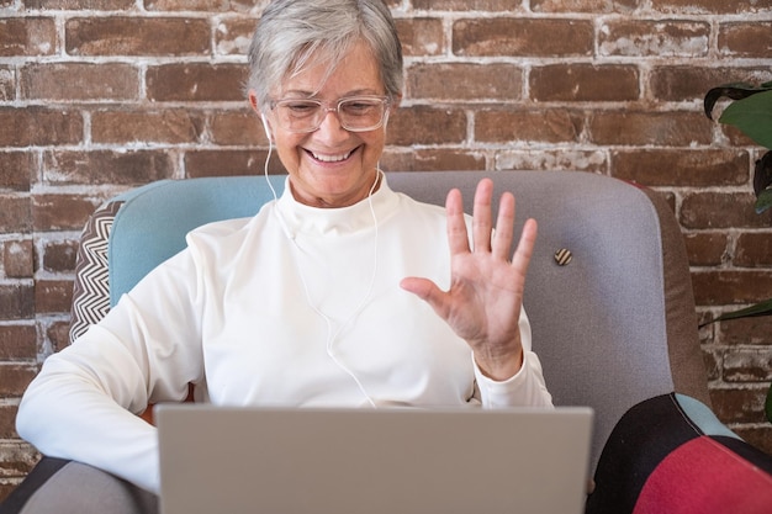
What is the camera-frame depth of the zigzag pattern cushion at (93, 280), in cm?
166.0
